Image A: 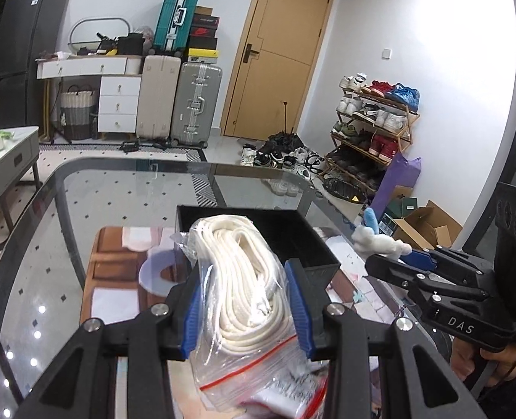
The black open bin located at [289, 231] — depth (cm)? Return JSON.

{"answer_cm": 35}

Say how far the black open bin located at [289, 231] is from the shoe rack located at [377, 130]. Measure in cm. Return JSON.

{"answer_cm": 158}

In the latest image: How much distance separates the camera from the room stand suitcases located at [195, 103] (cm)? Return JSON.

{"answer_cm": 172}

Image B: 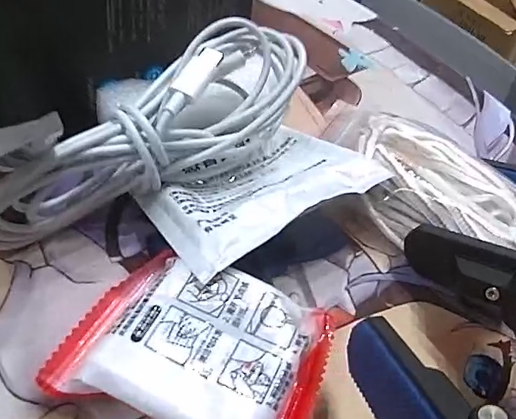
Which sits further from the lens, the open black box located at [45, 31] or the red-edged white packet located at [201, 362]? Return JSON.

{"answer": "open black box"}

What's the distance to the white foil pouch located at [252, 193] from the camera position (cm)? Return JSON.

{"answer_cm": 15}

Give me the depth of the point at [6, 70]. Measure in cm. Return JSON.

{"answer_cm": 14}

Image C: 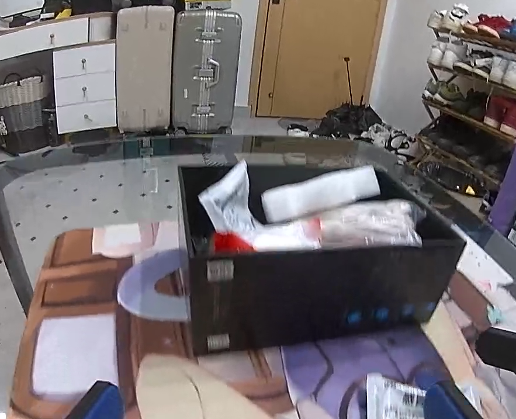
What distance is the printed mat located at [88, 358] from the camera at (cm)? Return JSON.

{"answer_cm": 19}

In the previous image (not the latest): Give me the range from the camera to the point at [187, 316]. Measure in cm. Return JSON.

{"answer_cm": 12}

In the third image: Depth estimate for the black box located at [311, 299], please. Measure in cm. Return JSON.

{"answer_cm": 20}

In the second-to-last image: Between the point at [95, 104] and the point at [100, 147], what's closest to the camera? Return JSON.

{"answer": "point at [100, 147]"}

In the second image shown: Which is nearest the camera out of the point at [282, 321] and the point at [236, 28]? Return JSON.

{"answer": "point at [282, 321]"}

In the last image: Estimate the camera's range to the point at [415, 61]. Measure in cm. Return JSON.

{"answer_cm": 217}

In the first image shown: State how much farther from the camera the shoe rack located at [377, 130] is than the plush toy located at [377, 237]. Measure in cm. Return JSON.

{"answer_cm": 136}

